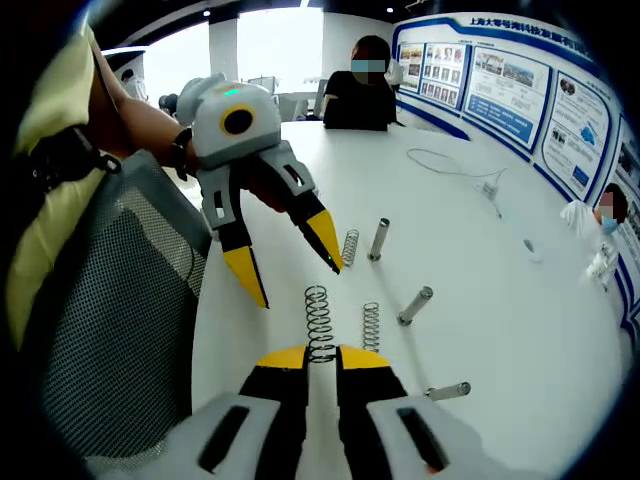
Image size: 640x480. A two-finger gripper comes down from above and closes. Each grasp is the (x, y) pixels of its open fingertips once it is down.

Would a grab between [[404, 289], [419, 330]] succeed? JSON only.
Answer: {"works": true}

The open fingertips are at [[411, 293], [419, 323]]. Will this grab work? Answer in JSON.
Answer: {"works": true}

